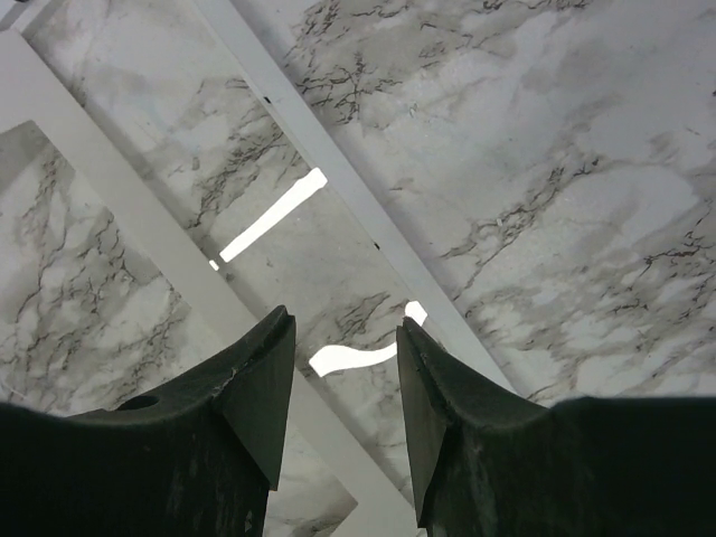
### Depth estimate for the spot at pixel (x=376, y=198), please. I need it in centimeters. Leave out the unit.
25.9

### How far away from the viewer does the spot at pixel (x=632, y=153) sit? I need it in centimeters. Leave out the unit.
23.8

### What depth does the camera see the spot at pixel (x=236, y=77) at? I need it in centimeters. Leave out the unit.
24.9

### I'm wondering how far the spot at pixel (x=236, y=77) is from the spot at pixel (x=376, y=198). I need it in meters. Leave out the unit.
0.106

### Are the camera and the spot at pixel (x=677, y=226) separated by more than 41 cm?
nope

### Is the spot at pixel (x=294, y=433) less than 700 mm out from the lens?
yep

